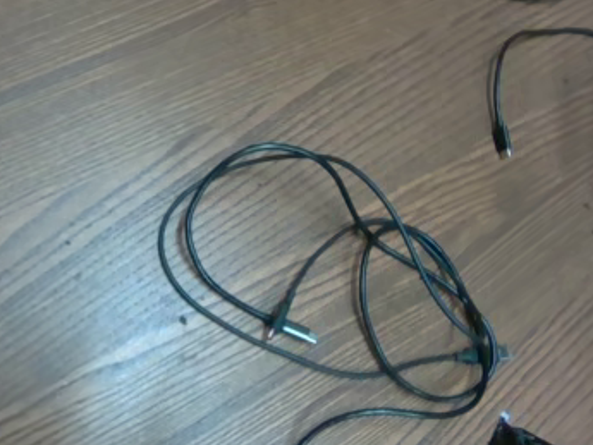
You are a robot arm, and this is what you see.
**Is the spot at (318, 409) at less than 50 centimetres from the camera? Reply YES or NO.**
YES.

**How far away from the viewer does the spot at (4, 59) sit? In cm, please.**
Its depth is about 40.9 centimetres.

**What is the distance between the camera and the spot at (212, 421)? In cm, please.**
About 38.9 centimetres.

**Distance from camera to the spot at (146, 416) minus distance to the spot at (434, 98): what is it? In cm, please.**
Just about -16.9 centimetres.

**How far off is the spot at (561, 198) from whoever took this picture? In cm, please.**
Close to 56.3 centimetres.

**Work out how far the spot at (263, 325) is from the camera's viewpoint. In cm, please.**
Close to 42.3 centimetres.

